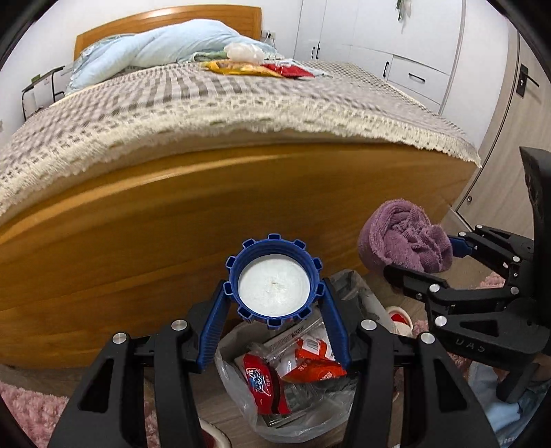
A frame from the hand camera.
### Which lies at a shorter distance from the camera: point (330, 245) or point (303, 126)?
point (303, 126)

### Find the distance between point (203, 395) and the camera. Use cm. Number only.
33.2

### Can you measure point (446, 172) to point (203, 224) (cm)? Number only.
43.2

